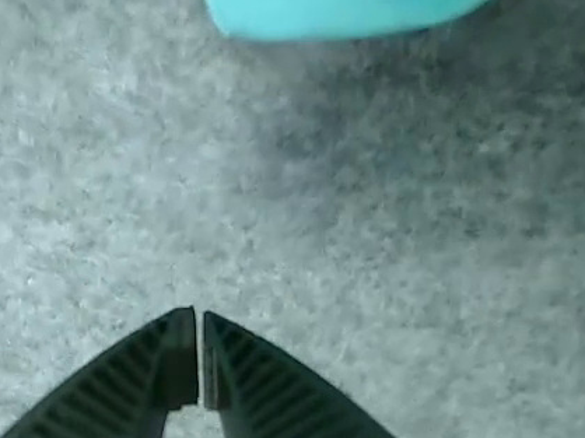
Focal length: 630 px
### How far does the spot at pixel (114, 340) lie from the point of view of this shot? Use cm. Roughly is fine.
~18 cm

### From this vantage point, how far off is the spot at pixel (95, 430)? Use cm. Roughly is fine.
~9 cm

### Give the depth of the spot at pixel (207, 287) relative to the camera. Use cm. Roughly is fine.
~17 cm

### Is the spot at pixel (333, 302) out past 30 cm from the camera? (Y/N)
N

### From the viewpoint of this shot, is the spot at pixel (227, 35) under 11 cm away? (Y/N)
N

